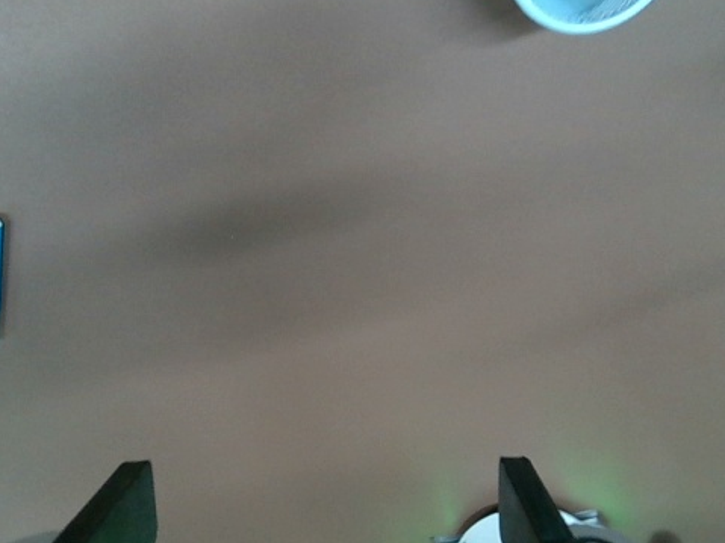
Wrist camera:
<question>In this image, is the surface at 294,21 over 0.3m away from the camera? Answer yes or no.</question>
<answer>yes</answer>
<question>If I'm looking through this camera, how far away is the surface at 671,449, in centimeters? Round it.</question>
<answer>Maybe 60cm.</answer>
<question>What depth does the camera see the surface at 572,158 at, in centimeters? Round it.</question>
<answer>Around 44cm.</answer>
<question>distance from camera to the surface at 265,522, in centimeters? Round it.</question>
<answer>67cm from the camera.</answer>
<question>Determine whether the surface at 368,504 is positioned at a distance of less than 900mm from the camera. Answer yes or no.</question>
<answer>yes</answer>
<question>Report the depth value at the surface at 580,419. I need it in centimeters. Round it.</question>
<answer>Its depth is about 58cm.</answer>
